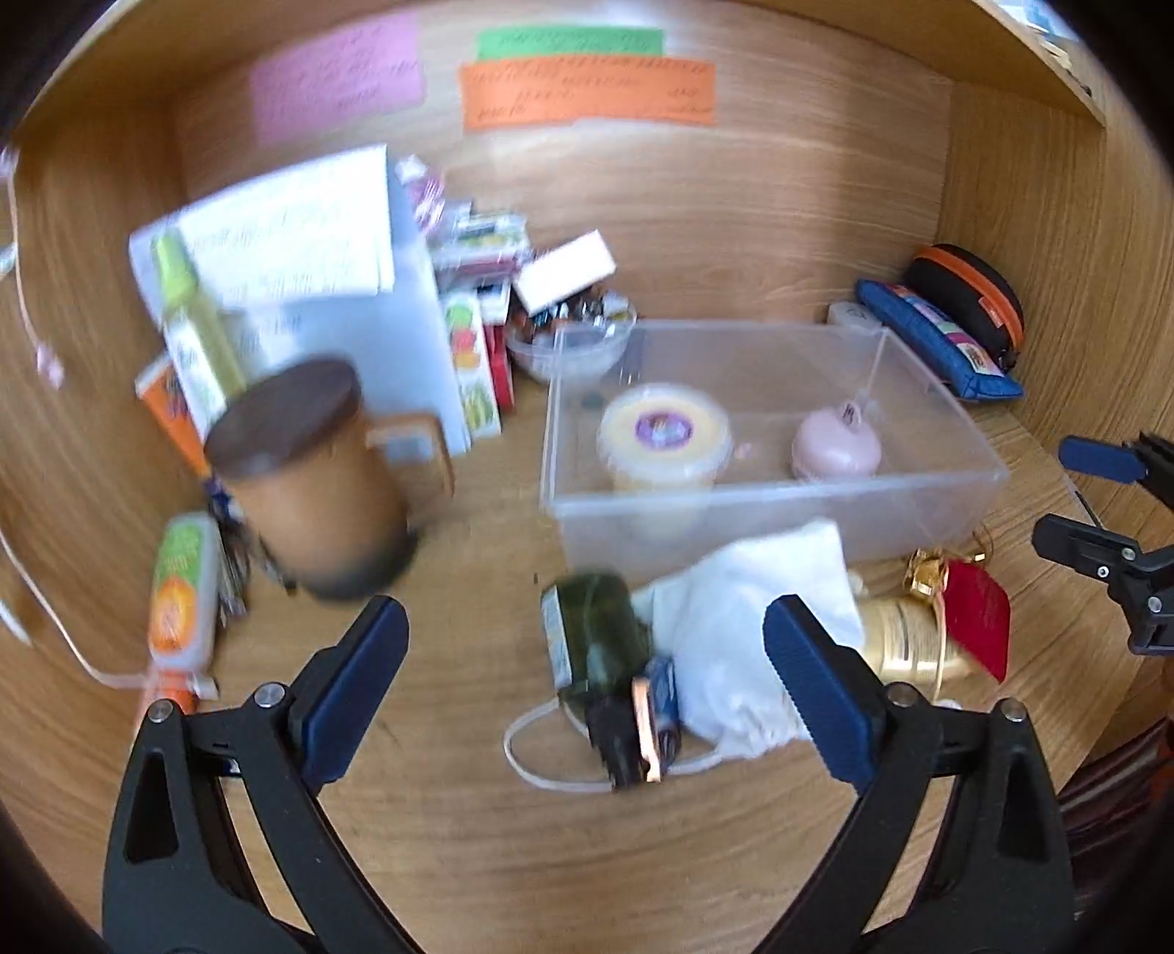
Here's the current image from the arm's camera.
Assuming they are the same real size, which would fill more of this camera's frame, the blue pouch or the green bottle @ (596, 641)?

The green bottle.

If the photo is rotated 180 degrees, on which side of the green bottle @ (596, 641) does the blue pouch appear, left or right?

Left.

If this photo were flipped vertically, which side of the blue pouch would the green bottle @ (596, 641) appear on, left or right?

Left.

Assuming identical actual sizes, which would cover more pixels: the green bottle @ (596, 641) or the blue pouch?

The green bottle.

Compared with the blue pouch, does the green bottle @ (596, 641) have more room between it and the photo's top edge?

Yes.

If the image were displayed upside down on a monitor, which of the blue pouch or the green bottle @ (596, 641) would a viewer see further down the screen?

The blue pouch.

